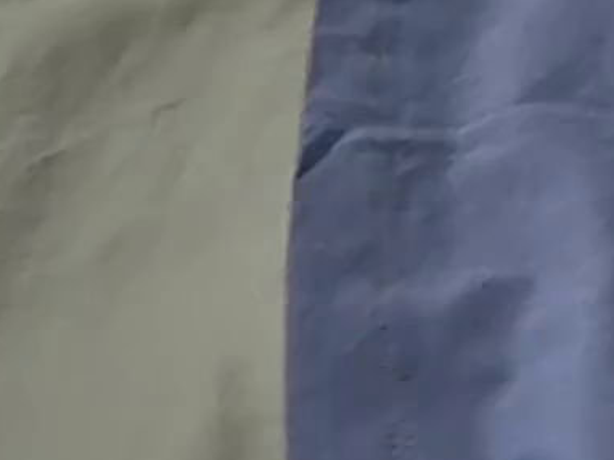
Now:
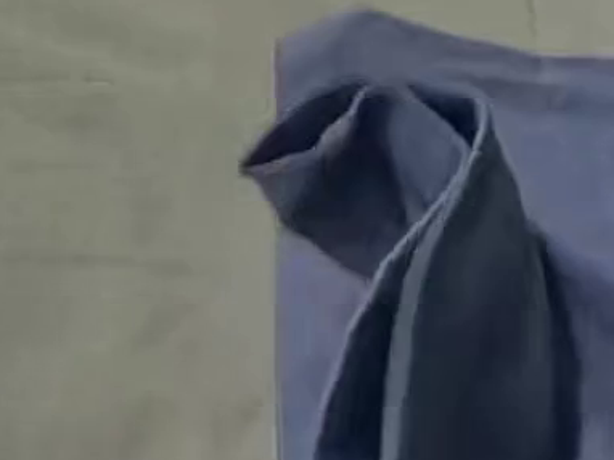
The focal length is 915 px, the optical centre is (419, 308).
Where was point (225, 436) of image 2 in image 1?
out of view
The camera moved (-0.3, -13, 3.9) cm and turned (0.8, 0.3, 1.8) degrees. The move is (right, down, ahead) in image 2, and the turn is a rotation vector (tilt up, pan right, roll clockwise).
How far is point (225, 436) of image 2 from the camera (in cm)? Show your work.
Same point in image 1: out of view, so can't triangulate
Depth by eye: about 21.1 cm
